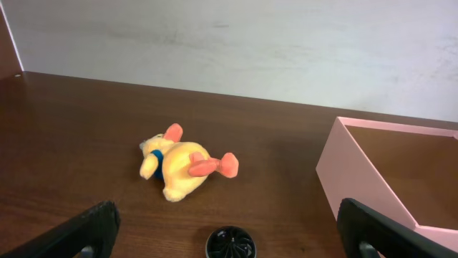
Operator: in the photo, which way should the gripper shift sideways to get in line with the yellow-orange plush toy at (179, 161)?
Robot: left
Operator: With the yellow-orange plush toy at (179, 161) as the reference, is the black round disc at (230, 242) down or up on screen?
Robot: down
